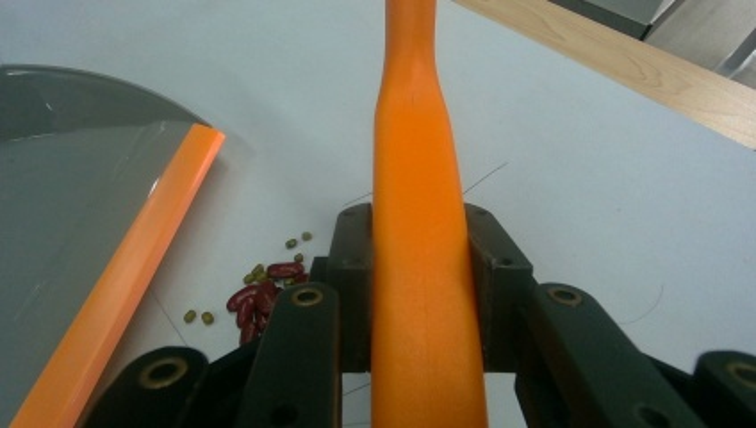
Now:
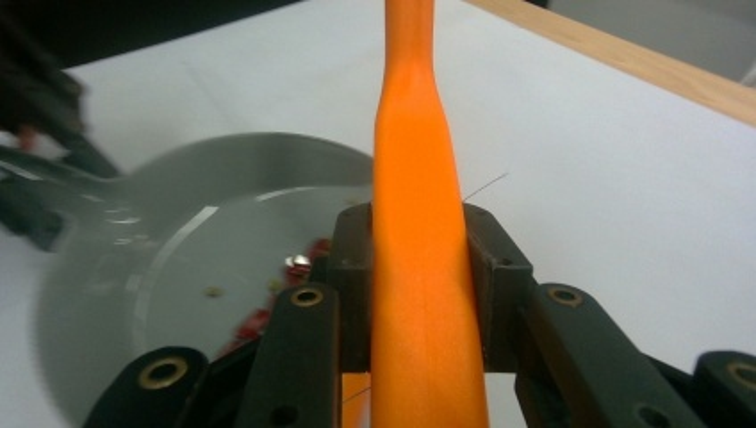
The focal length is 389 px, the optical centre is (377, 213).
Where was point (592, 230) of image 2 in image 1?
hidden
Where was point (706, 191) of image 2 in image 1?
[531, 138]
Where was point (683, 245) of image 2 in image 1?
[495, 197]
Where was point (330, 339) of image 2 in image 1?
on the gripper
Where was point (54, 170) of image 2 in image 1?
moved
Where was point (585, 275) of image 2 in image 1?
hidden
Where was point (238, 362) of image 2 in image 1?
on the gripper
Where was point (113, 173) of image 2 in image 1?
moved
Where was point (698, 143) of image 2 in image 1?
[534, 87]
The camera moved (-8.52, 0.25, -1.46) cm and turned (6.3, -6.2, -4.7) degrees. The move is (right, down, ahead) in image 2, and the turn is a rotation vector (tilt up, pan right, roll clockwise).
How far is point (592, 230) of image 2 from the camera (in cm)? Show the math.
In image 1: hidden, so can't triangulate
Depth by eye ≈ 22.3 cm
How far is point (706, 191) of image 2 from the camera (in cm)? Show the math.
In image 1: (531, 138)
Lens distortion: small
Without the rotation = (531, 138) rotated by (-6.3, 6.2, 4.7) degrees = (584, 194)
Parallax in x = 584 - 706 = -122 px
Pixels from centre = 584 - 377 = 207 px
Depth = (focal length * move right - pixels from centre * move ahead) / parallax = (389 * (-8.52) - 207 * (-1.46)) / (-122) = (-3314.28 - (-302.22)) / (-122) = -3012.06 / (-122) = 24.7 cm
